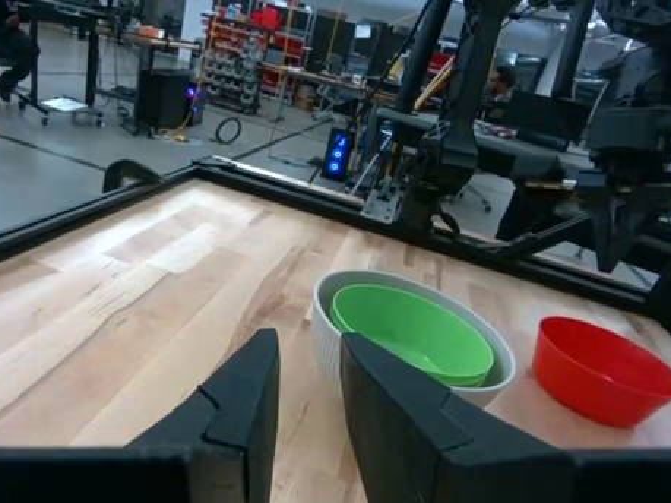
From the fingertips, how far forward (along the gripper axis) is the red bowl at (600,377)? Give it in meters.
0.265 m
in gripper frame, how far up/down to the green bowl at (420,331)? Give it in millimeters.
Down by 136 mm
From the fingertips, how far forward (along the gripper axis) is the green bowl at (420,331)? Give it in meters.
0.273 m
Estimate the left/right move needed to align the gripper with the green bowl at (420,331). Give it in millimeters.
Right by 122 mm
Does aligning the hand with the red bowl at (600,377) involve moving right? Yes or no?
Yes
